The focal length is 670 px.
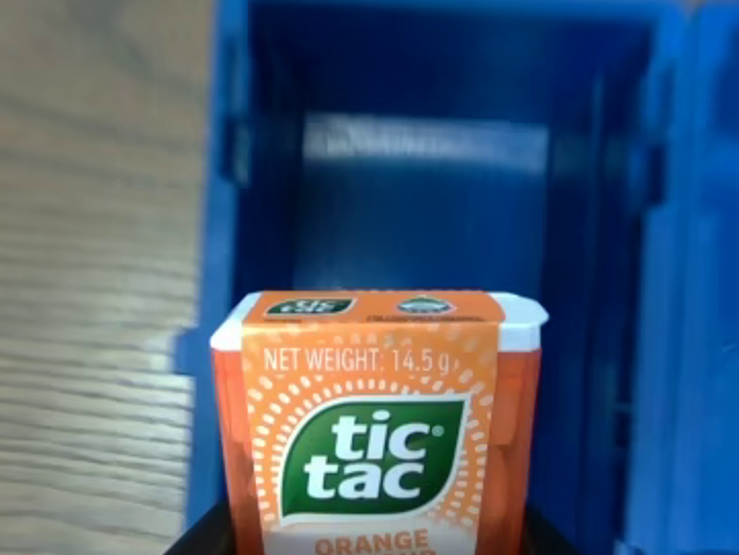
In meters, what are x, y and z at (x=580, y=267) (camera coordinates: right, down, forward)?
(0.056, -0.003, 0.177)

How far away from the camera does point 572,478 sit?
0.171m

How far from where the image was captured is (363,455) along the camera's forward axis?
0.070m

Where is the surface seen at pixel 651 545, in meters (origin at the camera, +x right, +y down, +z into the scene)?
(0.056, 0.053, 0.130)

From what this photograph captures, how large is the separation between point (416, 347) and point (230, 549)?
0.037 m

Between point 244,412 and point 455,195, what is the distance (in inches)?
5.95

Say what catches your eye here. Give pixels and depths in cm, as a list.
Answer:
- blue tray (656, 234): 13.3 cm
- orange candy box (379, 447): 7.0 cm

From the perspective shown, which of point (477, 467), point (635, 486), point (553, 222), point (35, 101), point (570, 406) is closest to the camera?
point (477, 467)

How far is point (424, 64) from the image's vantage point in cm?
16.6

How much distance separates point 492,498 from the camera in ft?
0.234

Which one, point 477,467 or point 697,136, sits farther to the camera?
point 697,136

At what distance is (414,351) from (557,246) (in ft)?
0.453

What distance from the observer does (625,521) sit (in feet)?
0.433

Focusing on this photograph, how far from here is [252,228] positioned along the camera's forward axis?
0.150m

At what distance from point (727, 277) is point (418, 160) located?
10.5cm

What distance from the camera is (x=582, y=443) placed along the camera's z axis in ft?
0.546

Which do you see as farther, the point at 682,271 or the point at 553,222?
the point at 553,222

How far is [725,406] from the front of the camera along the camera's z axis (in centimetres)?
20.9
